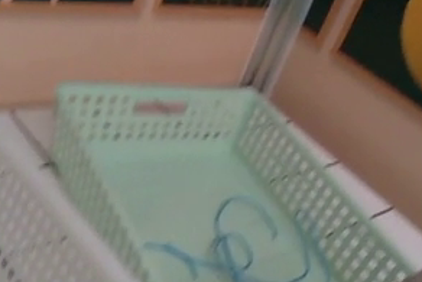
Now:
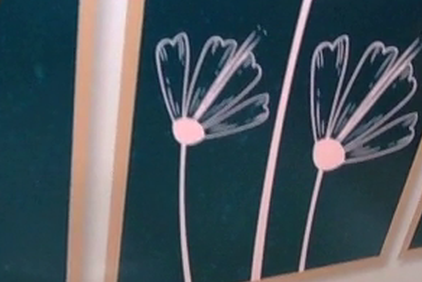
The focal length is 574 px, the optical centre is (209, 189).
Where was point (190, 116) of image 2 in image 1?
out of view
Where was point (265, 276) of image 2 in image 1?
out of view
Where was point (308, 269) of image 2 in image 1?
[62, 2]
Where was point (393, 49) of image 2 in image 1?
out of view
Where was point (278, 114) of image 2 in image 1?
out of view
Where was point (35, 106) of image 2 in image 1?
out of view
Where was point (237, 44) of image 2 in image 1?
out of view
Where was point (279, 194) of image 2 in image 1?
out of view
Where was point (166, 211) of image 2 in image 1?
out of view
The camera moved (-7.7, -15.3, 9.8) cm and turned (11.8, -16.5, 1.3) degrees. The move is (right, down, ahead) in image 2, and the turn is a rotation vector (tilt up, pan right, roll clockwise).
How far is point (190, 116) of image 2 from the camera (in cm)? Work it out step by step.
In image 1: out of view, so can't triangulate
Depth by eye ≈ 43.5 cm
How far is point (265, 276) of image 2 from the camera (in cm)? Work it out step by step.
In image 1: out of view, so can't triangulate
Depth by eye ≈ 56.6 cm
